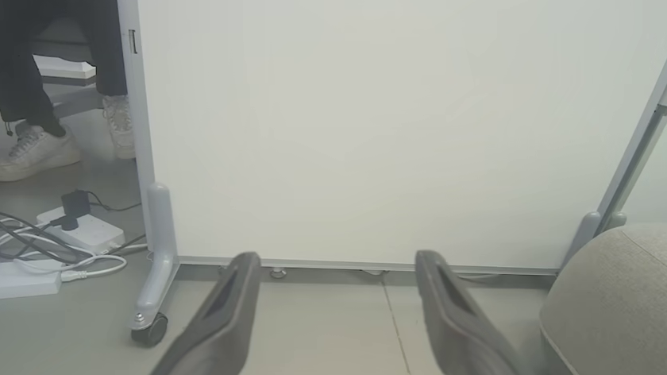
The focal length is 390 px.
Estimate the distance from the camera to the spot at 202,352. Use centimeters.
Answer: 7.1 cm.
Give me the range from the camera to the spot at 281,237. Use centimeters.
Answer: Approximately 78.5 cm.
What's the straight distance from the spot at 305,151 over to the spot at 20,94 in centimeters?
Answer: About 88.9 cm.
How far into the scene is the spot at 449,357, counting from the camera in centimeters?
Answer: Looks like 7.6 cm.
